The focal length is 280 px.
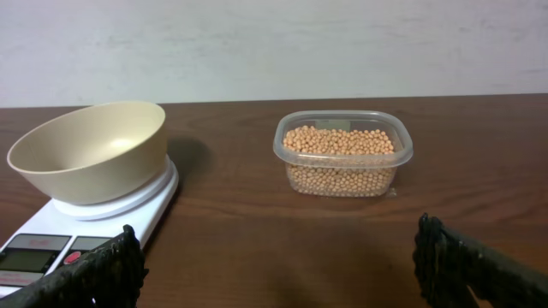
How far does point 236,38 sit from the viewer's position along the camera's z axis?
0.558 m

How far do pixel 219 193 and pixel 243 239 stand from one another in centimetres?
8.9

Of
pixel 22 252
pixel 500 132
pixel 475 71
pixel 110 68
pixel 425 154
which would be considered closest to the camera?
pixel 22 252

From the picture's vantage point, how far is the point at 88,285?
7.2cm

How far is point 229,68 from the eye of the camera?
0.592 metres

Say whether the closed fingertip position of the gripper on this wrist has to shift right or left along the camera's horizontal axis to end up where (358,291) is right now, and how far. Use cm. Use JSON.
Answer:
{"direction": "right", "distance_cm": 7.8}

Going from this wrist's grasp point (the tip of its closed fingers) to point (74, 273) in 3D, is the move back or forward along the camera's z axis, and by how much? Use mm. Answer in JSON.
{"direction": "back", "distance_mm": 25}

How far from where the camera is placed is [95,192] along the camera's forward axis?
0.941 feet

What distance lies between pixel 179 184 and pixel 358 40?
0.423 metres

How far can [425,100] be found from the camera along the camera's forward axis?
567 millimetres

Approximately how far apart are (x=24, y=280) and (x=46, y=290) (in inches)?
11.43

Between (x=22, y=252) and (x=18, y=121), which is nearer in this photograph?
(x=22, y=252)

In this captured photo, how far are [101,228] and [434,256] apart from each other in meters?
0.332

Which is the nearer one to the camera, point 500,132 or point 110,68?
point 500,132

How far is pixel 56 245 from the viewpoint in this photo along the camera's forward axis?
11.47 inches

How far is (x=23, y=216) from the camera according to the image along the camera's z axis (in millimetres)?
366

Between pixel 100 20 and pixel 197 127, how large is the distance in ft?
1.003

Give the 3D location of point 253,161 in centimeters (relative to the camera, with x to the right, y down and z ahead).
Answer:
(-2.9, 1.4, 43.2)

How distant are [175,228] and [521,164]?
1.523 ft

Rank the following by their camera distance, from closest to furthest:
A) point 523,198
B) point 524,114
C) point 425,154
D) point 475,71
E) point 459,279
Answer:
1. point 459,279
2. point 523,198
3. point 425,154
4. point 524,114
5. point 475,71

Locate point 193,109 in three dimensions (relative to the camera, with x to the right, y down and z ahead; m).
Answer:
(-0.172, -0.096, 0.616)

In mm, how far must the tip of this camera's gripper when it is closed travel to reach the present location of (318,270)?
196

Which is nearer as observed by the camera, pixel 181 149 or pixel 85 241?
pixel 85 241

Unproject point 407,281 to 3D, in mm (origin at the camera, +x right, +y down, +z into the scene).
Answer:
(124, 118, 252)

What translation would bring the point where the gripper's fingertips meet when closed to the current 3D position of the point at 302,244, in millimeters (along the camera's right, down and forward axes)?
(33, 63, 200)

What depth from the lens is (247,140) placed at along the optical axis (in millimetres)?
484

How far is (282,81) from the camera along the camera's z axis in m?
0.597
